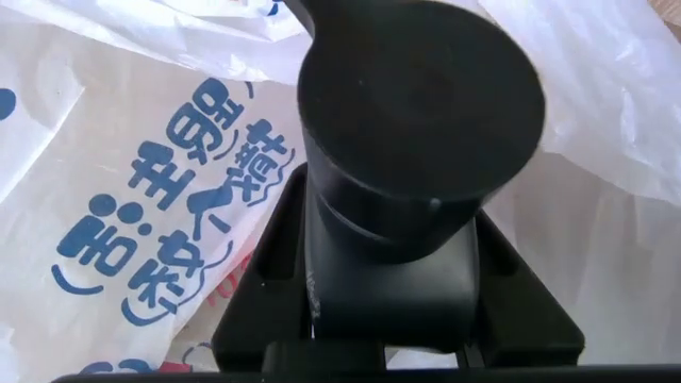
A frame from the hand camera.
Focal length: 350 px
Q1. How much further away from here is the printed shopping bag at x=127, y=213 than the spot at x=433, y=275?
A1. about 7.1 centimeters

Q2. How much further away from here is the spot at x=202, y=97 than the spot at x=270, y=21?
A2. about 2.8 centimeters

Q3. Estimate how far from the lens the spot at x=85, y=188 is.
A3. about 13.3 centimeters

